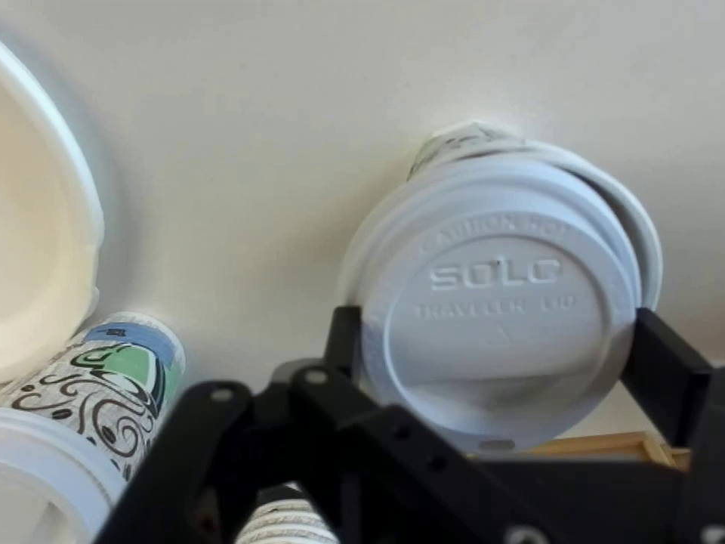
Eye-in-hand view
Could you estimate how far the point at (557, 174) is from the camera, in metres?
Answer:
Estimated at 0.144 m.
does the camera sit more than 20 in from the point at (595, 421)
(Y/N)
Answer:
N
